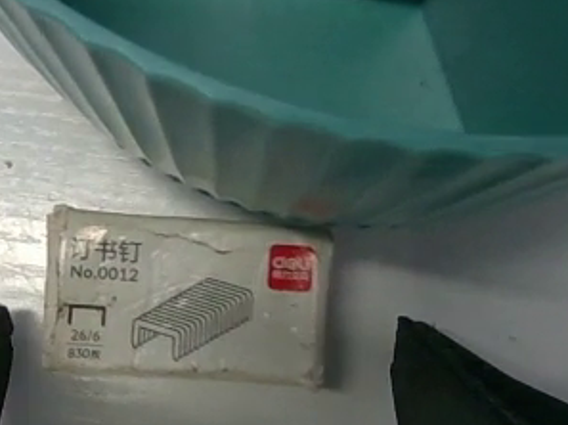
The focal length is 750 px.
From the image, estimate how long the small white box at x=152, y=295 really is. (Unit: centimeters)
=> It's about 5.2 centimetres long.
To pick up the small white box at x=152, y=295, how wide is it across in centimeters?
=> I'd estimate 2.9 centimetres.
What distance is the teal organiser at x=343, y=2 from the camera at in centimeters?
=> Estimated at 13.4 centimetres.
Estimate the camera's range to the small white box at x=152, y=295. (Unit: centimeters)
=> About 14.0 centimetres.
How far are the small white box at x=152, y=295 and the teal organiser at x=343, y=2 from each other in centimeters?
=> About 6.3 centimetres apart.
